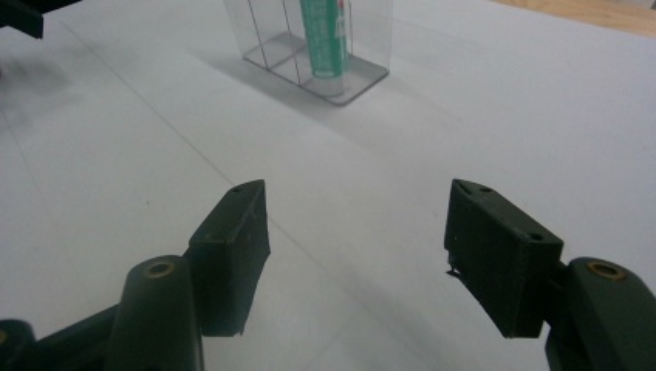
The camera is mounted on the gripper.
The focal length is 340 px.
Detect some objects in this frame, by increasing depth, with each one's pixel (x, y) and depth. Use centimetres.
1. green tube: [324, 20]; 19.7 cm
2. clear plastic container: [333, 50]; 21.3 cm

